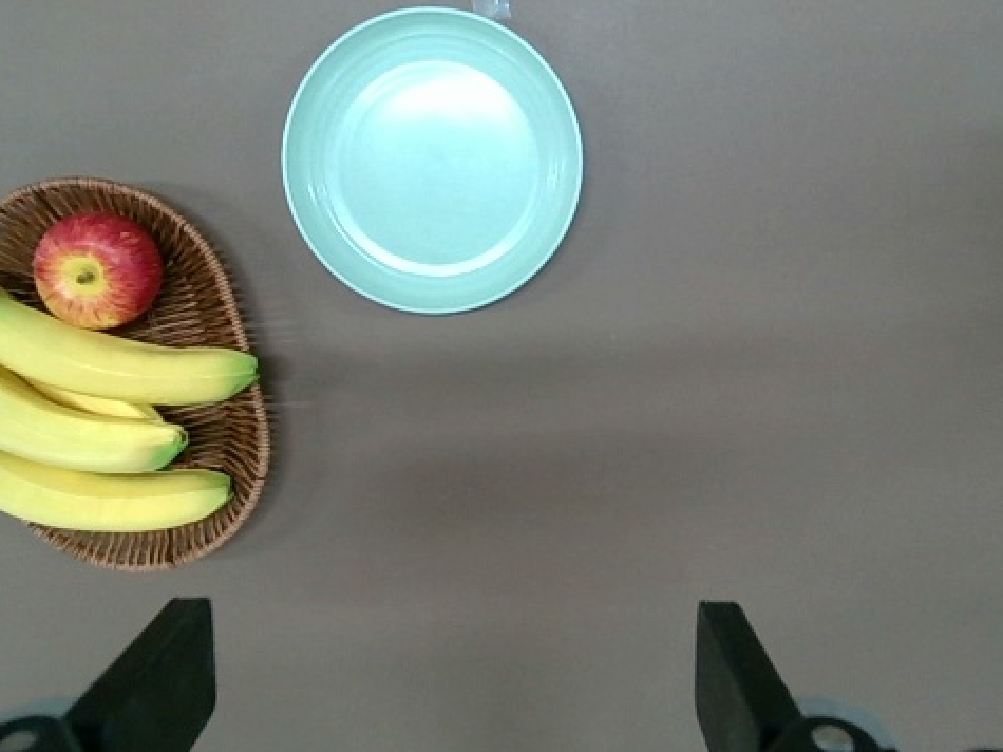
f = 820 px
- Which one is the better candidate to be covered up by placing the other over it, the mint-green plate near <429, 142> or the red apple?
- the red apple
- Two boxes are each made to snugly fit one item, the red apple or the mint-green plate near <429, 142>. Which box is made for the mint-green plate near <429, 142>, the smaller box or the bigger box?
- the bigger box
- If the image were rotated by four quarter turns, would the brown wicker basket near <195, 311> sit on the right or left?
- left
